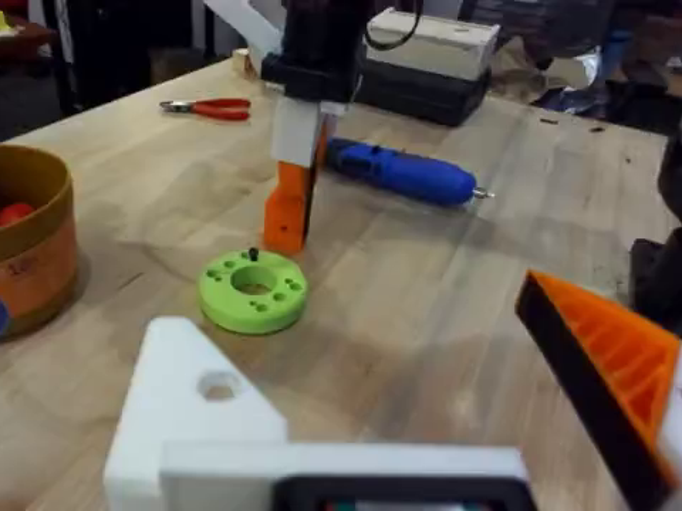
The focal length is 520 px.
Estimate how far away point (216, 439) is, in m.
0.12
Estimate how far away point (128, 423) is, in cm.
12.2
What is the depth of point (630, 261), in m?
0.51
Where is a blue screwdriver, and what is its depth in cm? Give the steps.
Pixel: (431, 179)
Edge pixels: (404, 194), (414, 154)
Apparent size = √((414 − 404)² + (194 − 154)²) = 41 px
Physical size ≈ 4.5 cm
Depth = focal length × physical size / apparent size = 520 × 4.5 / 41 = 57.1 cm
